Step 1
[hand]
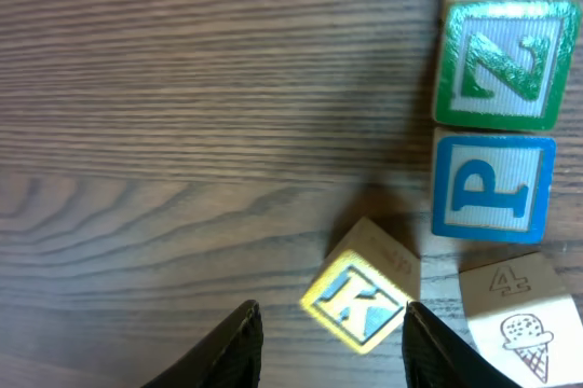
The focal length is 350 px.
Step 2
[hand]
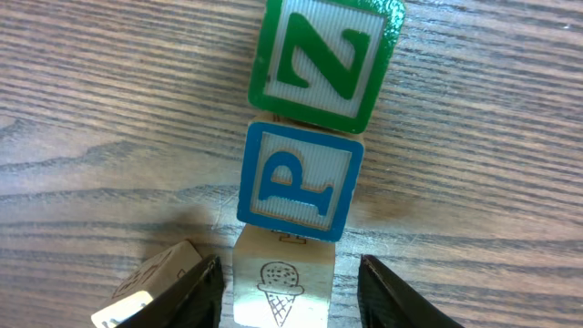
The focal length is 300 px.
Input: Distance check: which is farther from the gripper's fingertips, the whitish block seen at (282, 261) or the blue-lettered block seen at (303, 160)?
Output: The blue-lettered block.
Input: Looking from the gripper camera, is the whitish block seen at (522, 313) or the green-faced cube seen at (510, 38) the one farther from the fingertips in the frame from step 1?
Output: The green-faced cube.
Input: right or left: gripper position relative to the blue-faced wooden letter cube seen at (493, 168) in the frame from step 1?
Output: Left.
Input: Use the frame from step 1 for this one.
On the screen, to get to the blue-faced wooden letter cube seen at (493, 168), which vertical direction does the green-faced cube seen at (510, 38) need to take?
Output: Down.
